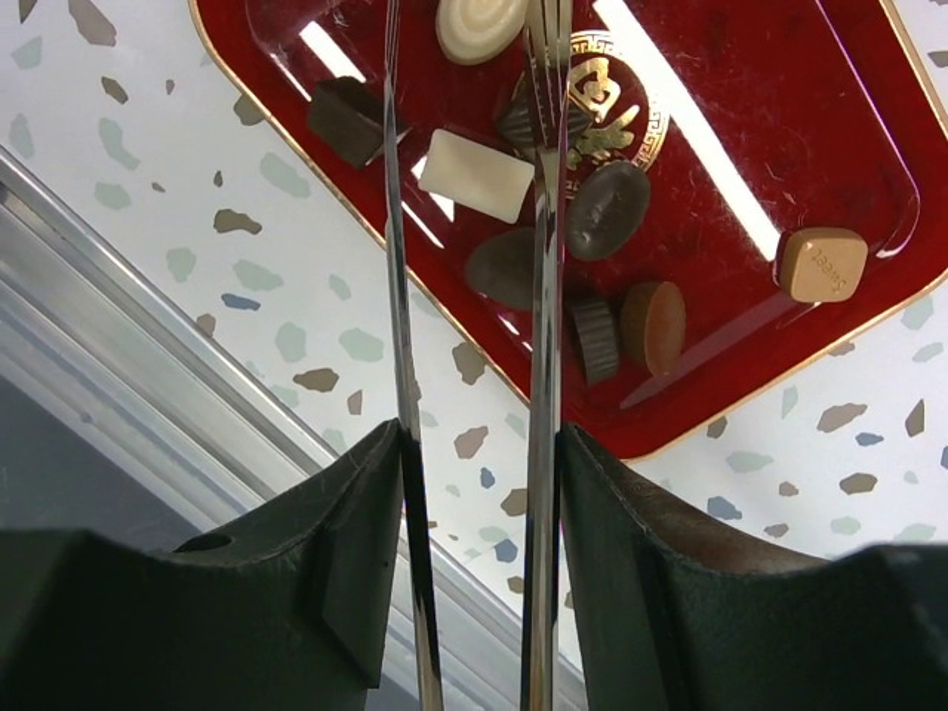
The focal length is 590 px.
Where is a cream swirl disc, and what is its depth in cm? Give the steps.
Position in the image: (476, 28)
Edges: (437, 32), (519, 32)
Size in the image = 519 − 437 = 82 px
Actual size ≈ 2.6 cm
Distance = focal length × actual size ÷ size in the image = 590 × 2.6 ÷ 82 = 18.7 cm
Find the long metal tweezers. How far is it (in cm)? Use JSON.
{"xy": [548, 30], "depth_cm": 19.1}
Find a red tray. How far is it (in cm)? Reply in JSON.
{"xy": [791, 122], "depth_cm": 19.9}
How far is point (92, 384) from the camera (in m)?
0.264
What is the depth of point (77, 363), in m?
0.260
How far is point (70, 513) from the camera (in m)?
0.295
